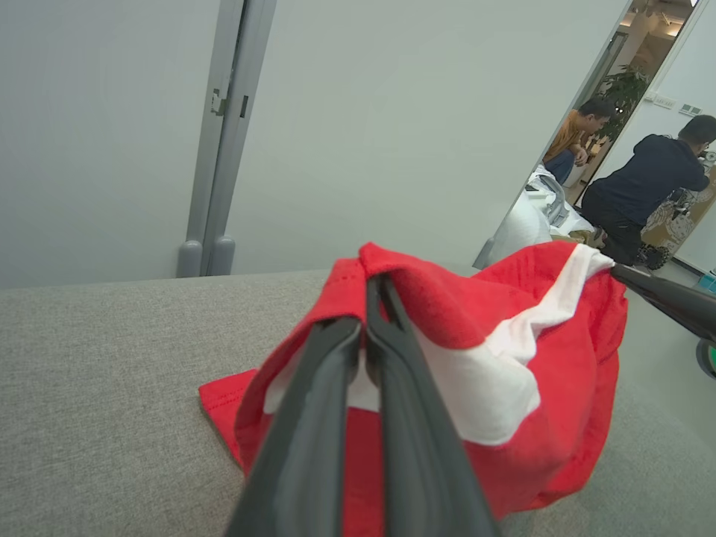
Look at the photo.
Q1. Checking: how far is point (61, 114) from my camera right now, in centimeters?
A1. 40.8

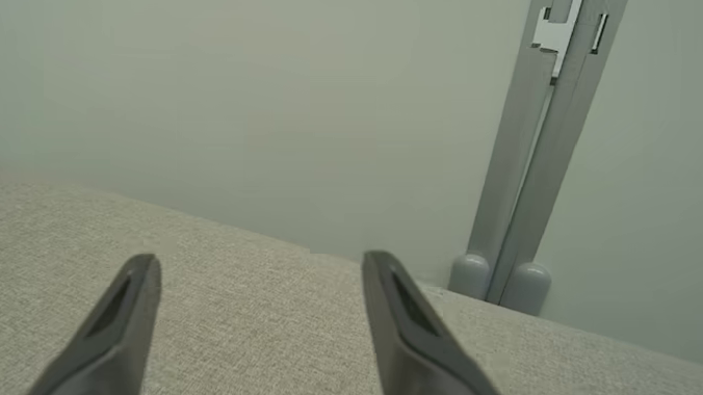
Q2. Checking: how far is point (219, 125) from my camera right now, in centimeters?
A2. 58.9

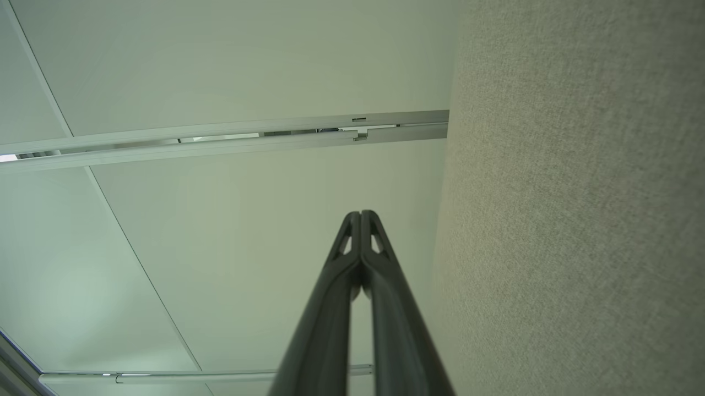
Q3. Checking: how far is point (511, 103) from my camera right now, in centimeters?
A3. 19.3

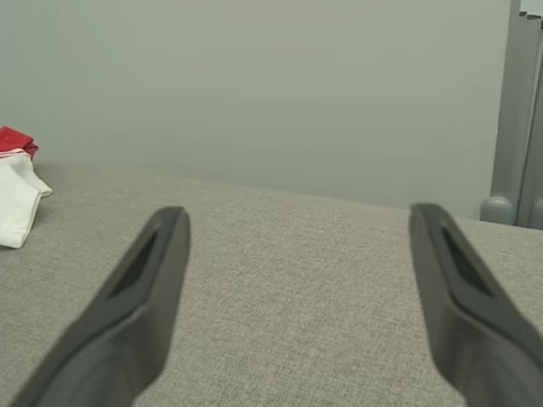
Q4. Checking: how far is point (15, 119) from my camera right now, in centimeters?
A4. 87.8

